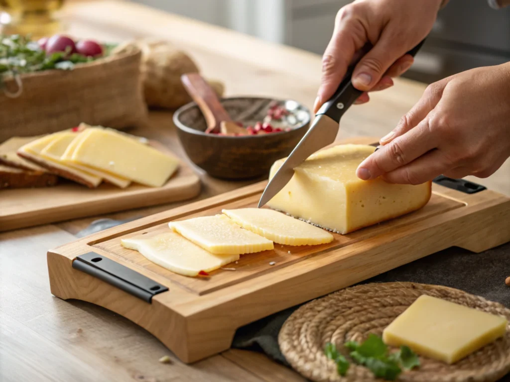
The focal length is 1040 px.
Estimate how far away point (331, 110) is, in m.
0.925
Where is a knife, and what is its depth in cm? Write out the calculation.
Location: (318, 131)
Opposite edges: (258, 206), (425, 38)
Size in pixels = √((425 − 258)² + (206 − 38)²) = 237 px
True size ≈ 20.9 cm
Depth = focal length × true size / size in pixels = 1040 × 20.9 / 237 = 91.7 cm
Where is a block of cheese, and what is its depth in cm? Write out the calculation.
Location: (343, 192)
Opposite edges: (270, 176), (429, 198)
Size in pixels = √((429 − 270)² + (198 − 176)²) = 161 px
True size ≈ 13.8 cm
Depth = focal length × true size / size in pixels = 1040 × 13.8 / 161 = 89.1 cm
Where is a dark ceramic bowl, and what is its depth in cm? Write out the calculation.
Location: (242, 146)
Opposite edges: (182, 143), (306, 131)
Size in pixels = √((306 − 182)² + (143 − 131)²) = 125 px
True size ≈ 12.9 cm
Depth = focal length × true size / size in pixels = 1040 × 12.9 / 125 = 107.3 cm
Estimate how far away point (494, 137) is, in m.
0.830
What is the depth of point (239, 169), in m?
1.072
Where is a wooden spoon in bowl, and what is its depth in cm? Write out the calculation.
Location: (210, 106)
Opposite edges: (186, 74), (232, 134)
Size in pixels = √((232 − 186)² + (134 − 74)²) = 76 px
True size ≈ 8.1 cm
Depth = focal length × true size / size in pixels = 1040 × 8.1 / 76 = 110.8 cm
